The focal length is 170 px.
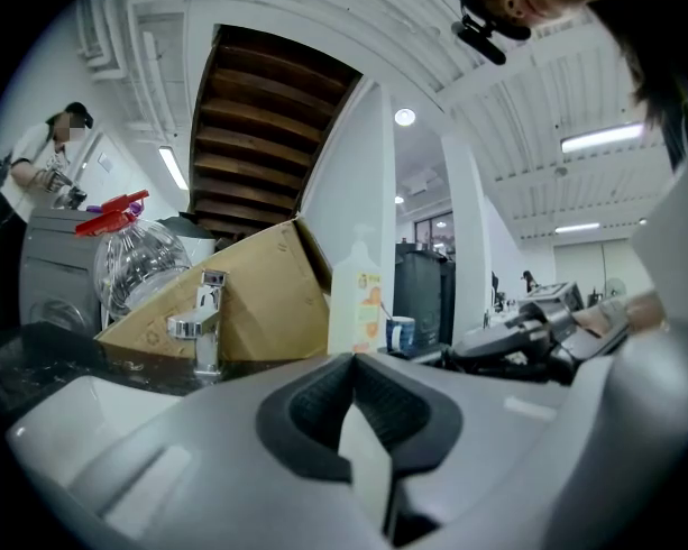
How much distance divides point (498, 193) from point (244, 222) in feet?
13.439

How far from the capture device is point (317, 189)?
1783 millimetres

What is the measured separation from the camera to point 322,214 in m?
1.525

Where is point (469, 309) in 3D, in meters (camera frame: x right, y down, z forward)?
(0.955, 0.268, 1.096)

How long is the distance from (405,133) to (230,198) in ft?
13.185

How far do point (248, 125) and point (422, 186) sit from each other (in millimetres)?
5457

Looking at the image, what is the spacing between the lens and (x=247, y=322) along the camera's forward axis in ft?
0.994

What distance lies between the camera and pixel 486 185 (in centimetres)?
192.5

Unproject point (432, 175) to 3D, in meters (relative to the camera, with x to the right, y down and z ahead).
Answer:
(2.755, -3.104, 4.419)

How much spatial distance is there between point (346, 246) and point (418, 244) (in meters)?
0.463

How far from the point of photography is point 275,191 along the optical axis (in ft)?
5.846

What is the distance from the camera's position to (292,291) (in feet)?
1.095

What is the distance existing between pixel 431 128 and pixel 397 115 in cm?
264.3

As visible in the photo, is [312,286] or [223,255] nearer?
[223,255]

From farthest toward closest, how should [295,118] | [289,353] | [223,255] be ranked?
[295,118] > [289,353] > [223,255]

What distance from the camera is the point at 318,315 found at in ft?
1.191

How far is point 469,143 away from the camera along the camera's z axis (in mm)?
1336

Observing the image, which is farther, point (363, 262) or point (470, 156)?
point (470, 156)

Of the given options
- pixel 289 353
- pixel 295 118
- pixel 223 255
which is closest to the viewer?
pixel 223 255

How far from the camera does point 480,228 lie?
106.0 cm

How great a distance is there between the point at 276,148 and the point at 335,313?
1.780 meters

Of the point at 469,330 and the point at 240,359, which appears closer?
the point at 240,359

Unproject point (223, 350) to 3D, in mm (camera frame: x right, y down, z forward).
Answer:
(-237, 150, 280)
